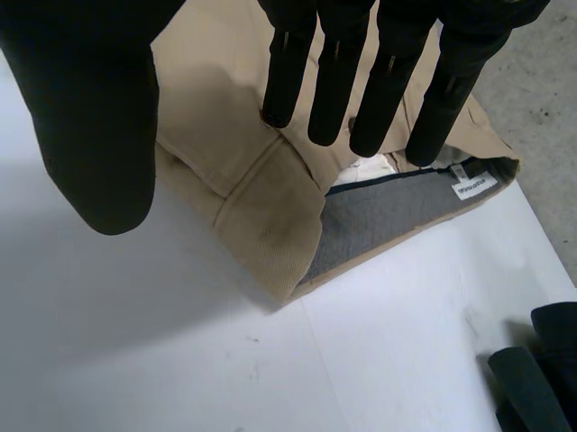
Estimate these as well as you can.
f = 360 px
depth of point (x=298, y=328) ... 16 cm
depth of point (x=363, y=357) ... 18 cm
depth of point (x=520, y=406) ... 22 cm
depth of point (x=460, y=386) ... 22 cm
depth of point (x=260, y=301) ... 16 cm
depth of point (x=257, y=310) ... 15 cm
